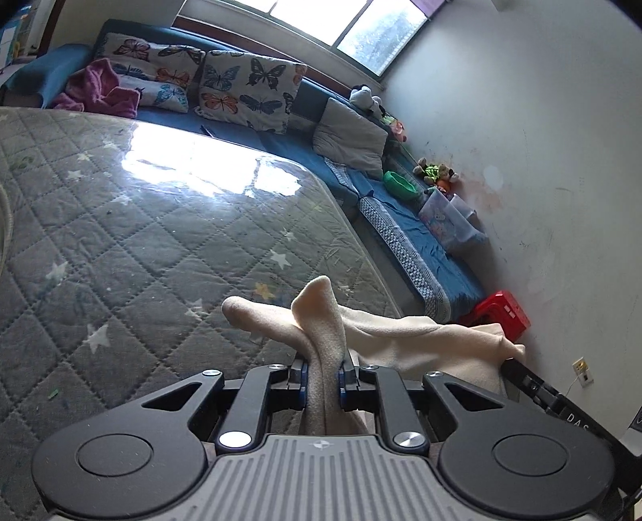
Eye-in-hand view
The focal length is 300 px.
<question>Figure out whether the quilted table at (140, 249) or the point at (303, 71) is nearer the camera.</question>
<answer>The quilted table at (140, 249).</answer>
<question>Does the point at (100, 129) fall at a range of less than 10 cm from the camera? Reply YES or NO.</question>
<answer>NO.</answer>
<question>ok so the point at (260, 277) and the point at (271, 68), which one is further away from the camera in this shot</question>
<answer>The point at (271, 68).</answer>
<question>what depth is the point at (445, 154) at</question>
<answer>~203.7 cm.</answer>
